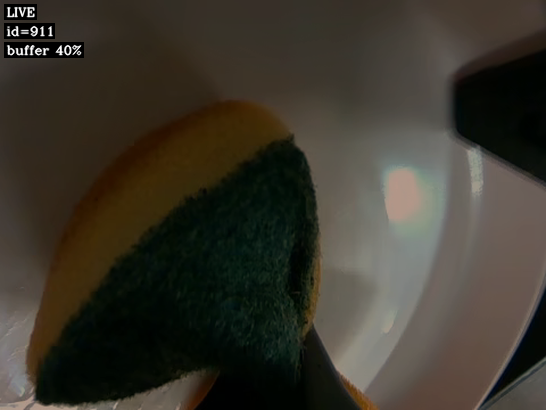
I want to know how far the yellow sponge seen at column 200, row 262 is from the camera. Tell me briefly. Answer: 61 mm from the camera.
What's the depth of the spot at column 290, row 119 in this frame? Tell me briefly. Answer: 81 mm, roughly.
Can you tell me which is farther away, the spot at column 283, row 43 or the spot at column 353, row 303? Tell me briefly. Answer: The spot at column 353, row 303, by depth.
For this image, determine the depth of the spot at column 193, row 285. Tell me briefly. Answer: Looks like 61 mm.
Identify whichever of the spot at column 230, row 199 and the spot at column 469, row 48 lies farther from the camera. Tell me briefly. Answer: Probably the spot at column 469, row 48.
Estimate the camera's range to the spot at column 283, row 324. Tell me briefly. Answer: Roughly 67 mm from the viewpoint.
